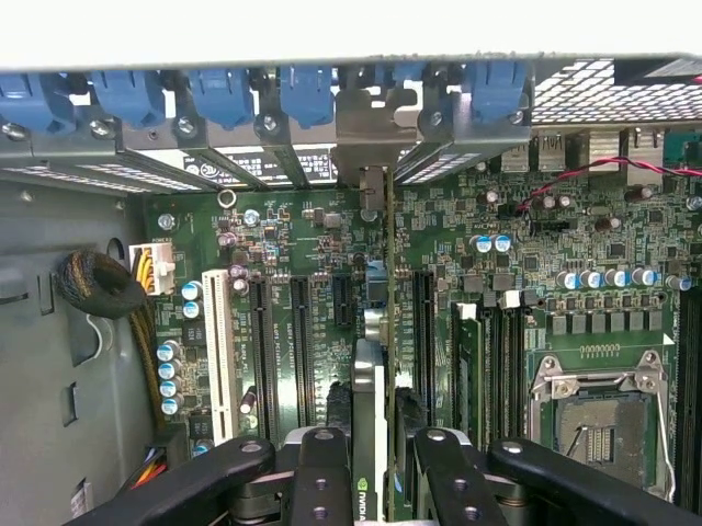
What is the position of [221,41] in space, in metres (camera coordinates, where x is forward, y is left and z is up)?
(0.065, 0.020, 0.034)

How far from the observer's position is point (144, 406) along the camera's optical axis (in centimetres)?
21.4

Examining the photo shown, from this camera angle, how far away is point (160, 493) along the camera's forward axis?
0.264 ft

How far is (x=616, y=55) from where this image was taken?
6.8 centimetres

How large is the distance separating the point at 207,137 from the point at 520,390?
197mm

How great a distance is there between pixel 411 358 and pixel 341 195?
91 mm

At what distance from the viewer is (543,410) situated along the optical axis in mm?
228

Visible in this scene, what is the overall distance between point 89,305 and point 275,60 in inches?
4.98

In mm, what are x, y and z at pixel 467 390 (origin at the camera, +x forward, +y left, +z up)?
(211, -58, -60)

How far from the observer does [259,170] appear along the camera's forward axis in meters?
0.159

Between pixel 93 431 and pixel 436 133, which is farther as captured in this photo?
pixel 93 431

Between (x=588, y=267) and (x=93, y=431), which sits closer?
(x=93, y=431)

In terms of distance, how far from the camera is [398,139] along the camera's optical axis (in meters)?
0.105

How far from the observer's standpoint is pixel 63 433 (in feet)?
0.508

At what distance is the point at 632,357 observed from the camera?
0.750ft

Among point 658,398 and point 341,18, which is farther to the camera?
point 658,398

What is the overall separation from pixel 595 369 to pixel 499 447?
16.1 centimetres

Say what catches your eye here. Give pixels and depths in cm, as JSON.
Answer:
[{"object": "motherboard", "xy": [516, 252], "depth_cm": 22.1}, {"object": "empty processor socket", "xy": [598, 421], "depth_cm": 23.0}, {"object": "gpu", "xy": [372, 384], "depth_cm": 14.1}]
